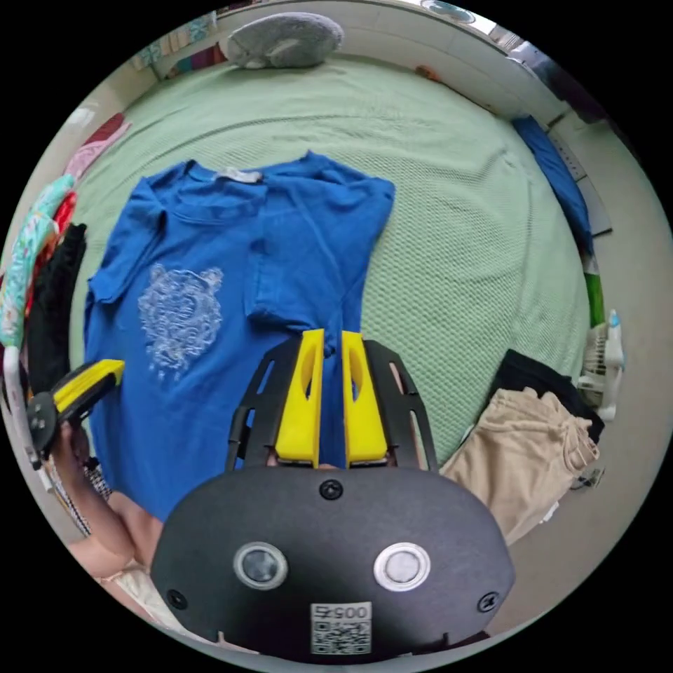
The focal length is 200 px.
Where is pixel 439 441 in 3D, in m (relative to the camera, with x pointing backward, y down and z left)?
(-0.189, 0.115, -0.118)

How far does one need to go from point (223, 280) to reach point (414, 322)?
0.656ft

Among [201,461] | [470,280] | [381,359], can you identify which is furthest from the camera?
[470,280]

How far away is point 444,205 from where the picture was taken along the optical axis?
20.3 centimetres

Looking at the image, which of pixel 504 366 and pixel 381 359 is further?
pixel 504 366

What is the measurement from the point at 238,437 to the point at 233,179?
10.52 inches

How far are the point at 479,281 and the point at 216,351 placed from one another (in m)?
0.311

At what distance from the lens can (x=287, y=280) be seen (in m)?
0.179

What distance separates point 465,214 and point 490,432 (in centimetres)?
27.5

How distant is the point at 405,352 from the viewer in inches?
7.39

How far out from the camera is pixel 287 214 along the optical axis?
0.593 ft

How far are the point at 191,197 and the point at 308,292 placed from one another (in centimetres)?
21.2

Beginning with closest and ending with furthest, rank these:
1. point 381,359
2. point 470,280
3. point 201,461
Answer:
point 381,359 → point 201,461 → point 470,280

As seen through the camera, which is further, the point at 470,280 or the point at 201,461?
the point at 470,280

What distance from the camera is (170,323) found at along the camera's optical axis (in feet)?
0.551

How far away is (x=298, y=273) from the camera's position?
0.180 meters

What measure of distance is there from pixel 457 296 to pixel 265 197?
0.246 metres

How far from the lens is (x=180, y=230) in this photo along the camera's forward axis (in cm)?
16.6

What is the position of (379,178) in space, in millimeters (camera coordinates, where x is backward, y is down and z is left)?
(-189, -199, -52)

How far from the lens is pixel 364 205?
7.18 inches

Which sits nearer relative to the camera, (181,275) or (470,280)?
(181,275)

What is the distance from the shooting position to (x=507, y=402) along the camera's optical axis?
0.153m

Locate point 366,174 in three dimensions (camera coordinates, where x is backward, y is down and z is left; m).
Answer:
(-0.191, -0.207, -0.036)
